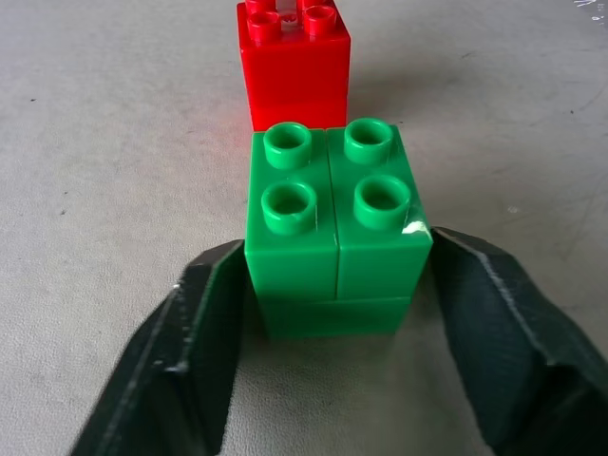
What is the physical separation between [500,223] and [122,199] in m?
0.106

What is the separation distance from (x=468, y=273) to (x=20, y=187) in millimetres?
130

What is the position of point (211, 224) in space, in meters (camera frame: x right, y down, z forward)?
(-0.025, -0.001, 0.104)

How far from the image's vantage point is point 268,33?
0.316 ft

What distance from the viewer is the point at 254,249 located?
0.223ft

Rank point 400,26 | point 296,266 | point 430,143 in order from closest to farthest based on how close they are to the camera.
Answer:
point 296,266 → point 430,143 → point 400,26

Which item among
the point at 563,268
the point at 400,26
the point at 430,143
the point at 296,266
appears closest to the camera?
the point at 296,266

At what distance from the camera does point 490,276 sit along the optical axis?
0.240 ft

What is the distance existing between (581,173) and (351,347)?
89 millimetres

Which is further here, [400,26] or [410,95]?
[400,26]

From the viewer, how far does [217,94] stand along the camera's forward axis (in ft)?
0.462

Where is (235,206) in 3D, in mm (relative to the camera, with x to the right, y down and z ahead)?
(-19, -7, 107)

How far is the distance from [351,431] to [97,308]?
0.064 meters

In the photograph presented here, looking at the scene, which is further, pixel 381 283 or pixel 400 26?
pixel 400 26

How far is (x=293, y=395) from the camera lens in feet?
0.255

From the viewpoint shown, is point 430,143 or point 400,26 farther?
point 400,26

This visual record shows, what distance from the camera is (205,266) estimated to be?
0.255 ft

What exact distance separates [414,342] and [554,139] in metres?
0.087

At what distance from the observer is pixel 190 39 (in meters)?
0.167

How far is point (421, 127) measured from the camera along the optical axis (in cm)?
12.6

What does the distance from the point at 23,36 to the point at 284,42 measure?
0.151 meters

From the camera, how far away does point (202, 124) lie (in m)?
0.130

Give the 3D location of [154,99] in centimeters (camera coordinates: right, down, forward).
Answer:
(-5.6, -4.9, 14.1)
